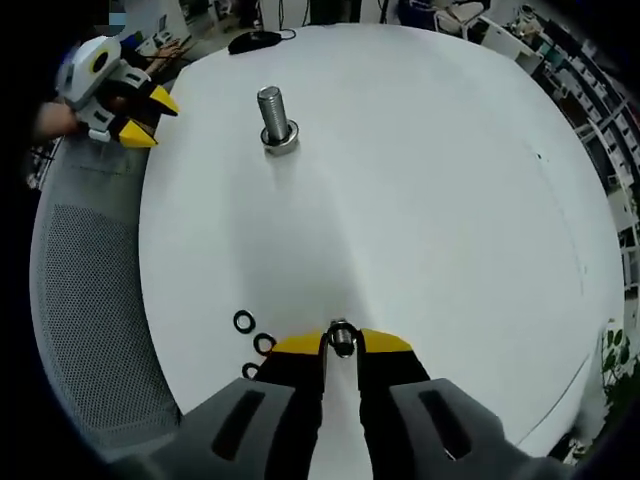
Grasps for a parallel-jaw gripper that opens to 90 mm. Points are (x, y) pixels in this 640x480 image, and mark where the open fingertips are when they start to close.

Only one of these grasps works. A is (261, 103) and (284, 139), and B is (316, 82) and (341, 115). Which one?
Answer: A

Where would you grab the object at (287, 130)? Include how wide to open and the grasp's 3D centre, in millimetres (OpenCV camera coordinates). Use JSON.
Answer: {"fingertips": [[252, 126], [297, 111]], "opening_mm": 41, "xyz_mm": [-51, -104, 157]}

